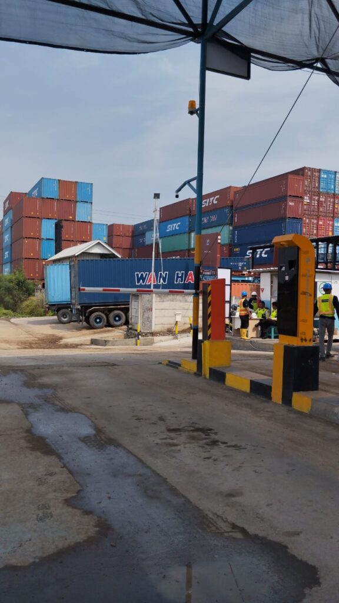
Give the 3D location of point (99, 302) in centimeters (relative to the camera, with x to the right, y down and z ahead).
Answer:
(-367, 8, 2433)

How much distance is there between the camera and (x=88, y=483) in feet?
11.2

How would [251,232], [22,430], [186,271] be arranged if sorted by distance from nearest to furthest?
1. [22,430]
2. [186,271]
3. [251,232]

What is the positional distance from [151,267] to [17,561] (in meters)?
23.0

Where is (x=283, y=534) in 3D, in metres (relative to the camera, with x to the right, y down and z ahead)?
(0.67, 1.37, 2.74)

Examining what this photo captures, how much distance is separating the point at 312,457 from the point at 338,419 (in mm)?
1311

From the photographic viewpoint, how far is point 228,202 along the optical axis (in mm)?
35125

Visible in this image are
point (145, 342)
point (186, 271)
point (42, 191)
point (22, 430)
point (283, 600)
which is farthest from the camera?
point (42, 191)

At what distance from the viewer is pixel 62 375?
770 centimetres

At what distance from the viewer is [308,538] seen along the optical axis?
8.83ft

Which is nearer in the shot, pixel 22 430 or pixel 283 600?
pixel 283 600

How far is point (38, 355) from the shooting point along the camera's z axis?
37.7 feet

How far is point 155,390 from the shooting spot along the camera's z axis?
6.68 metres

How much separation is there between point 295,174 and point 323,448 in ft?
94.7

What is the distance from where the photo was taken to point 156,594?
7.09 feet

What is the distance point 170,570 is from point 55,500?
3.64ft

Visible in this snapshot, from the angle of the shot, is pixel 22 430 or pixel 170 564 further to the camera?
pixel 22 430

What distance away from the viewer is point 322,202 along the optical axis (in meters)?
30.3

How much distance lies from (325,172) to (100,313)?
18029 mm

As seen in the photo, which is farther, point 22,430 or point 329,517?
point 22,430

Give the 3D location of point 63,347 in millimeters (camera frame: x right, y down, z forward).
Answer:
(-4329, 1883, 19000)

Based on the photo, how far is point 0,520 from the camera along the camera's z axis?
2.85 m

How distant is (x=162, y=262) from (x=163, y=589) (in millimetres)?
23132
